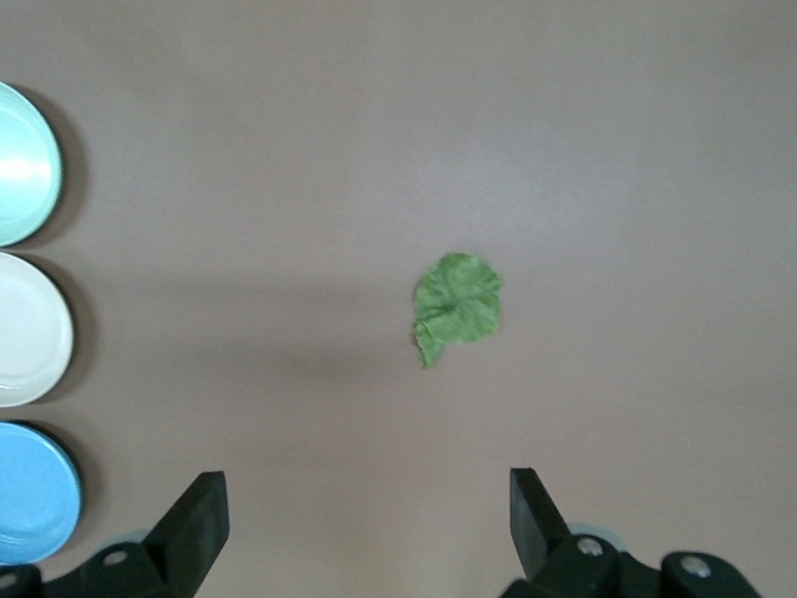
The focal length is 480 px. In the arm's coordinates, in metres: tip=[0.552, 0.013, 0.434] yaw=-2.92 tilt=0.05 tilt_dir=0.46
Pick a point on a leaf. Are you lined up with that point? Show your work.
Leaf: at (457, 308)
Where the gripper would land: (406, 304)
Offset right in the image ~ 0.062 m
Offset up in the image ~ -0.005 m
Image right, in the arm's axes = (cos(yaw), sin(yaw)) = (cos(-2.92), sin(-2.92)) = (-0.976, -0.220)
Image up, in the arm's axes = (-sin(yaw), cos(yaw)) = (0.220, -0.976)
Move = offset right * image right + offset up * image up = 0.062 * (-0.976, -0.220) + (-0.005) * (0.220, -0.976) = (-0.062, -0.009) m
New position = tip + move = (0.552, 0.013) + (-0.062, -0.009) = (0.490, 0.004) m
Distance to move = sqrt((-0.062)**2 + (-0.009)**2) = 0.063 m
Lined up (within 0.02 m)? 0.063 >= 0.02, so no
